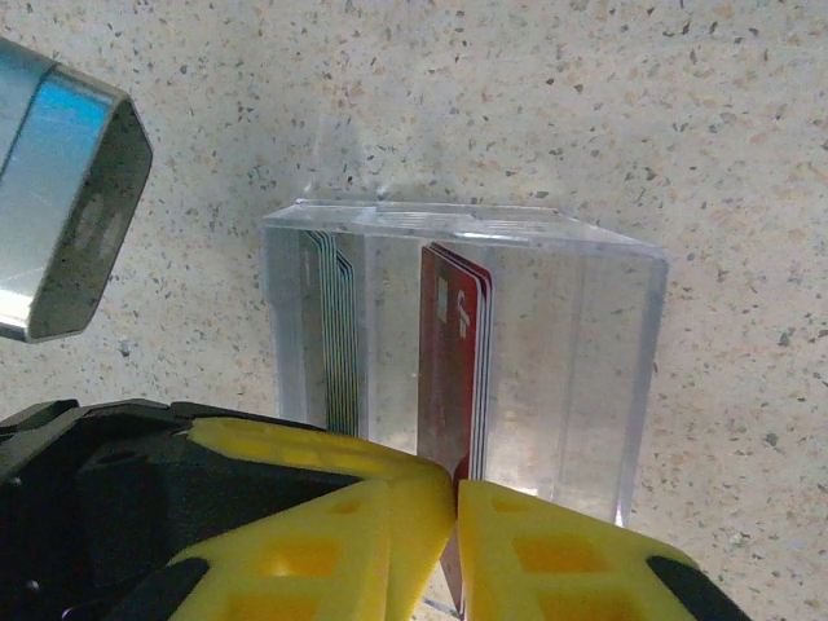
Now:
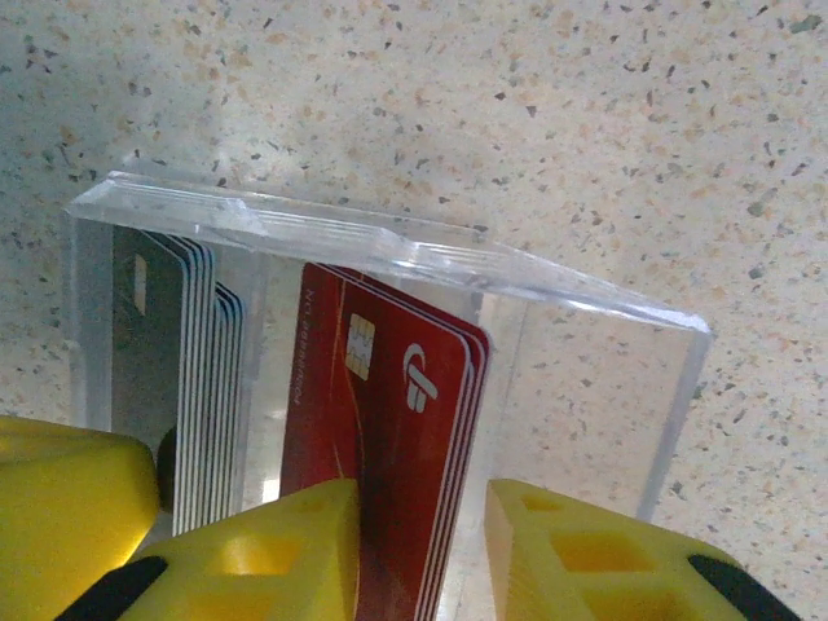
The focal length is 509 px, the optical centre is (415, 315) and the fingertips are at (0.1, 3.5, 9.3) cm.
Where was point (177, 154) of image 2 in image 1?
[322, 163]
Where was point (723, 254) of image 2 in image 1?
[798, 195]
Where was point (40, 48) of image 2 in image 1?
[245, 107]
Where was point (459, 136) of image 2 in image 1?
[518, 120]
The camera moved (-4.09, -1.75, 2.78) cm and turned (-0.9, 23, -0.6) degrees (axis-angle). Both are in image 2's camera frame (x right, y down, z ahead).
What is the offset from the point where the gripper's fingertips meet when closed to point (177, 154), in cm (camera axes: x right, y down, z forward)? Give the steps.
In image 1: (322, 163)
Lens distortion: small
Corrected for the turn = (322, 163) rotated by (0.9, -23, 0.6) degrees = (81, 124)
Shift in x = 81 − 177 = -96 px
Pixels from centre = 81 − 415 = -334 px
Depth = (focal length × move right − pixels from centre × move ahead) ÷ shift = (509 × (-4.09) − (-334) × 2.78) ÷ (-96) = (-2081.81 − (-928.52)) ÷ (-96) = -1153.29 ÷ (-96) = 12.0 cm
Right of the camera = (x − centre x) × depth ÷ focal length = (177 − 415) × 12.0 ÷ 509 = -5.6 cm
Down from the camera = (y − centre y) × depth ÷ focal length = (154 − 315) × 12.0 ÷ 509 = -3.8 cm
Offset = (right, down, depth) − fingertips = (-5.6, -3.8, 12.0) − (0.1, 3.5, 9.3) = (-5.7, -7.3, 2.7) cm
Between the fingers? no
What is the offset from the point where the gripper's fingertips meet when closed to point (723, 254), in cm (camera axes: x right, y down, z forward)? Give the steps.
In image 1: (798, 195)
Lens distortion: small
Corrected for the turn = (798, 195) rotated by (0.9, -23, 0.6) degrees = (543, 211)
Shift in x = 543 − 723 = -180 px
Pixels from centre = 543 − 415 = 128 px
Depth = (focal length × move right − pixels from centre × move ahead) ÷ shift = (509 × (-4.09) − 128 × 2.78) ÷ (-180) = (-2081.81 − 355.84) ÷ (-180) = -2437.65 ÷ (-180) = 13.5 cm
Right of the camera = (x − centre x) × depth ÷ focal length = (723 − 415) × 13.5 ÷ 509 = 8.2 cm
Down from the camera = (y − centre y) × depth ÷ focal length = (254 − 315) × 13.5 ÷ 509 = -1.6 cm
Offset = (right, down, depth) − fingertips = (8.2, -1.6, 13.5) − (0.1, 3.5, 9.3) = (8.1, -5.1, 4.2) cm
Between the fingers? no
